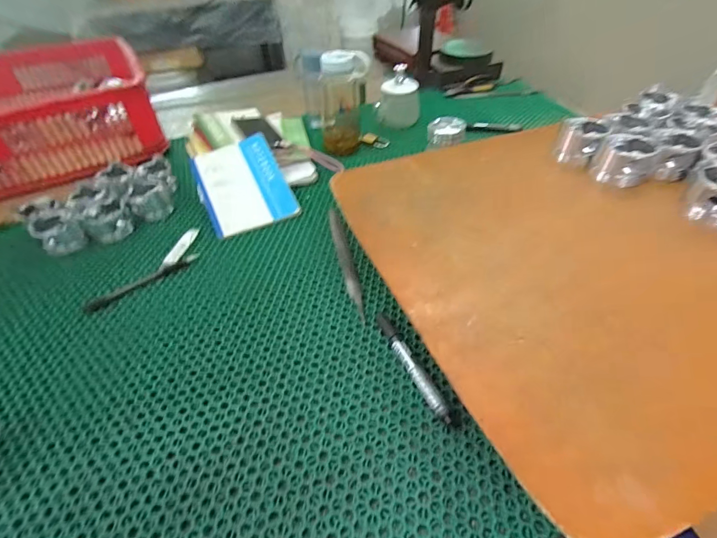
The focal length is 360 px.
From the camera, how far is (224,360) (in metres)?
0.403

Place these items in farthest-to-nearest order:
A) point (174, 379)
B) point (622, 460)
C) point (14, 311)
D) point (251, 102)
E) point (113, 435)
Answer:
point (251, 102) > point (14, 311) > point (174, 379) > point (113, 435) > point (622, 460)

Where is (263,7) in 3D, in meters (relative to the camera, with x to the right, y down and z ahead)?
(-0.507, -1.402, 1.916)

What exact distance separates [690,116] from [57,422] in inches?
36.64

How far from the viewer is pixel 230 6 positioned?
185.0 centimetres

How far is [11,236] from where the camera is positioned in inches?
21.39

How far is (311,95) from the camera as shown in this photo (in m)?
0.773

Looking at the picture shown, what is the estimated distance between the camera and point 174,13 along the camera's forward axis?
1.721 metres

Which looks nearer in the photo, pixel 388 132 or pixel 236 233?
pixel 236 233

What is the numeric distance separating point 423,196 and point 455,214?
0.062 metres

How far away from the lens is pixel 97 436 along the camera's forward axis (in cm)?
34.4

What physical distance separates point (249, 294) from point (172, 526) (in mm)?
255

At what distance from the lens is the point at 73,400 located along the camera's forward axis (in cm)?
36.8

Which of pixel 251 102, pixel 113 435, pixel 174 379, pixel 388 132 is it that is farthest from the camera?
pixel 251 102

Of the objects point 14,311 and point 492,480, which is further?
point 14,311

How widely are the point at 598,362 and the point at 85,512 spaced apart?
18.04 inches

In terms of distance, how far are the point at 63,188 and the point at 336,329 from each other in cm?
56.2

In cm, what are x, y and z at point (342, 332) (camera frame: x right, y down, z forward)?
(-1.9, 7.6, 42.7)

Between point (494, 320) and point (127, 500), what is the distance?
1.204ft

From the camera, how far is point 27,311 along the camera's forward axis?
456 mm

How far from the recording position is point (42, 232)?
1.723ft

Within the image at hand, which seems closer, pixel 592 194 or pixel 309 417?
pixel 309 417

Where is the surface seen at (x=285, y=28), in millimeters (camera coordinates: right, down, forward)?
(-412, -1347, 2003)
